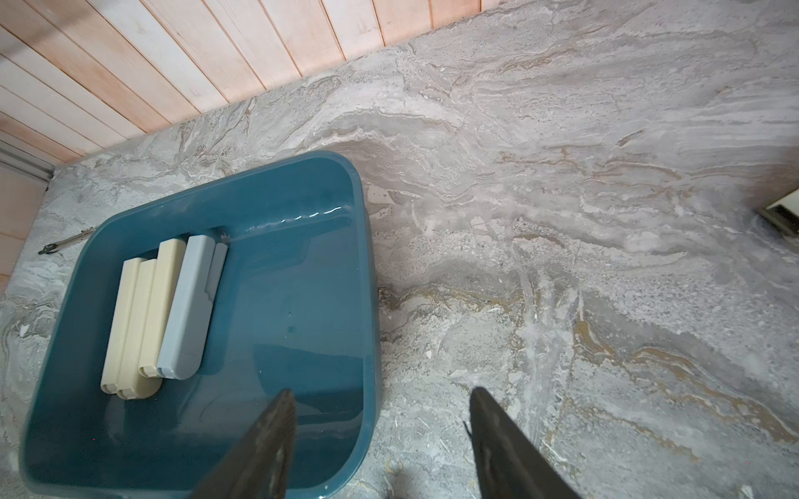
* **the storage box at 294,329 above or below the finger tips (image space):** above
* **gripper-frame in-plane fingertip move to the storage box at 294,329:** left 3.7 inches; down 4.4 inches
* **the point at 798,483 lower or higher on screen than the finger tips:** lower
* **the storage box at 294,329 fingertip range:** 8.4 inches
